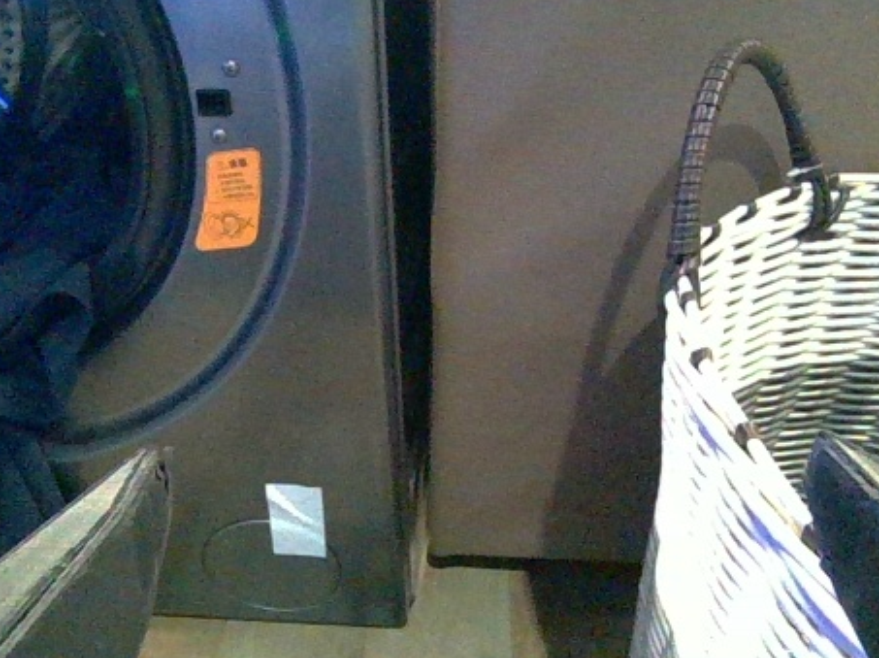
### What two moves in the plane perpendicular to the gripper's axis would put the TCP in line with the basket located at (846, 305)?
right by 0.245 metres / down by 0.162 metres

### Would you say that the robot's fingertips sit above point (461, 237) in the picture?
no

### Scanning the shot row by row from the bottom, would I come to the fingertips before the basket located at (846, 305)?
yes

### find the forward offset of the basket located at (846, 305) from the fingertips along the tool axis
0.302 metres

